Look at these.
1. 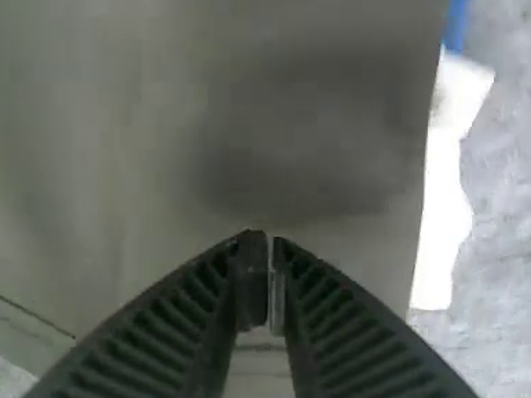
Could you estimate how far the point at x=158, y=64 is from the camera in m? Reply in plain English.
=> 0.171 m, roughly.
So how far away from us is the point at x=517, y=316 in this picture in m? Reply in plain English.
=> It's roughly 0.231 m from the lens.
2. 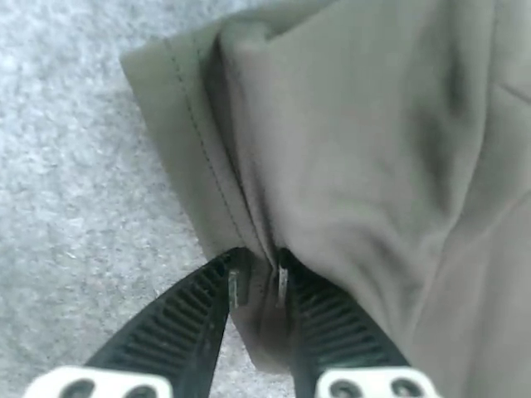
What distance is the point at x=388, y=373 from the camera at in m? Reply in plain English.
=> About 0.076 m from the camera.
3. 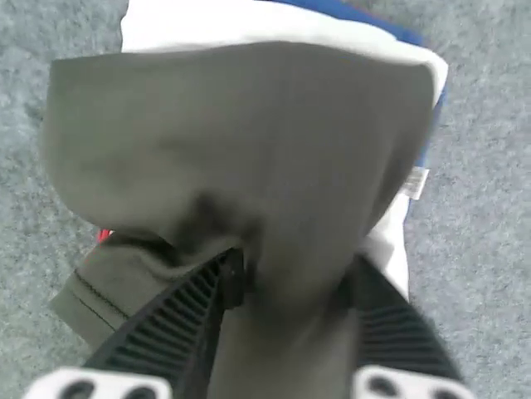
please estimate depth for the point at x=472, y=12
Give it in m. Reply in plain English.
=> It's 0.239 m away.
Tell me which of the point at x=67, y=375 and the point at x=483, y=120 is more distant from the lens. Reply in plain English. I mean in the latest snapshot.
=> The point at x=483, y=120 is further.
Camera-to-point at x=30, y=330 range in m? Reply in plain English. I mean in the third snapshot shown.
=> Somewhere near 0.212 m.
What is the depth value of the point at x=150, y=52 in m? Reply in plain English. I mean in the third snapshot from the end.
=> I'd say 0.171 m.
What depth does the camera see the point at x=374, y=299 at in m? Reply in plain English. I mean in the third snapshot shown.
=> Roughly 0.106 m.
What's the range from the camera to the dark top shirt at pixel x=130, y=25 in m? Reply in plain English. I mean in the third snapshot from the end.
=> Approximately 0.170 m.
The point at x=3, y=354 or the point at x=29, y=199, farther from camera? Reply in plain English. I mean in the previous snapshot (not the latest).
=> That would be the point at x=3, y=354.
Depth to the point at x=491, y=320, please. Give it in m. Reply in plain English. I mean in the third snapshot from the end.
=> Estimated at 0.232 m.
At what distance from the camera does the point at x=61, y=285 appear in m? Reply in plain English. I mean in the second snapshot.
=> 0.123 m, roughly.
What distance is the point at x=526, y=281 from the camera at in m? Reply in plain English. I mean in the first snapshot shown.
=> It's about 0.225 m away.
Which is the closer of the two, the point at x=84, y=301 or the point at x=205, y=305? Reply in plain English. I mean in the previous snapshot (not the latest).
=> The point at x=205, y=305 is nearer.
